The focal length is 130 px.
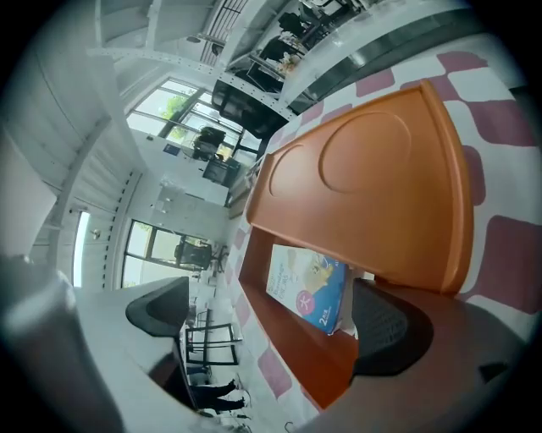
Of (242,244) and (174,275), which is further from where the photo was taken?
(174,275)

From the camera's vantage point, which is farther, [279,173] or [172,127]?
[172,127]

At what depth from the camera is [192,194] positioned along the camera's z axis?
1592mm

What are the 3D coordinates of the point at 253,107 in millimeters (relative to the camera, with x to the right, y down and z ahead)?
(-91, -571, 557)

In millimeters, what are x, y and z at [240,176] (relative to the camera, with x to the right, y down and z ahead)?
(-379, -484, 1513)

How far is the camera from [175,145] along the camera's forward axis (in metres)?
1.498

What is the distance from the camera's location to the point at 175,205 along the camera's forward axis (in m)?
1.483

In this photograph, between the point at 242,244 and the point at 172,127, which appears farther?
the point at 172,127

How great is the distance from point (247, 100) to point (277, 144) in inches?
16.49

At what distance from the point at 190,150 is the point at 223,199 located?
907mm

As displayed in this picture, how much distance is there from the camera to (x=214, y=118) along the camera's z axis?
183.4 cm

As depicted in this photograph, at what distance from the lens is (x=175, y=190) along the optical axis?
148.9 centimetres

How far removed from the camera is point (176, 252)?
143.0cm

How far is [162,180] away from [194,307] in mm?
1920

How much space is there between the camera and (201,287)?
162.9 cm

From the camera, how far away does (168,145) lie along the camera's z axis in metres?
1.438

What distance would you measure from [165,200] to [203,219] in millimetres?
583
